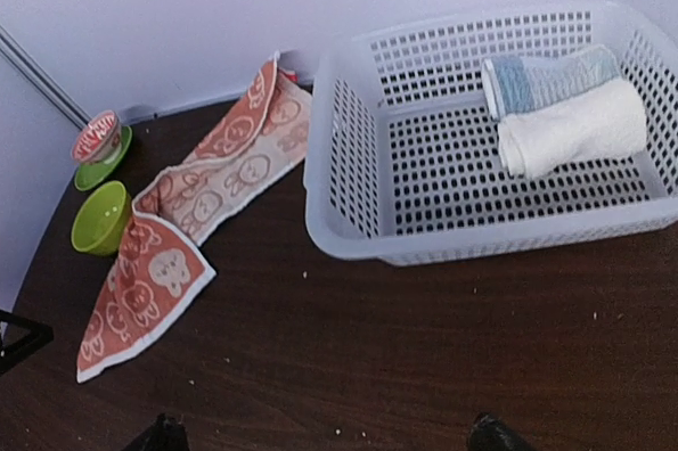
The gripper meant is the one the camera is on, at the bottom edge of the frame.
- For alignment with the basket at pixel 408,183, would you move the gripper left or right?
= right
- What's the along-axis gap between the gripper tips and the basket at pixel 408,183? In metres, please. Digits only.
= 0.297
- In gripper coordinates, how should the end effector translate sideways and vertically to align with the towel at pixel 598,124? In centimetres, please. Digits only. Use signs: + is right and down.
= +23.1, -6.8
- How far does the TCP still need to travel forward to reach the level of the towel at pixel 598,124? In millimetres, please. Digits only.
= 208
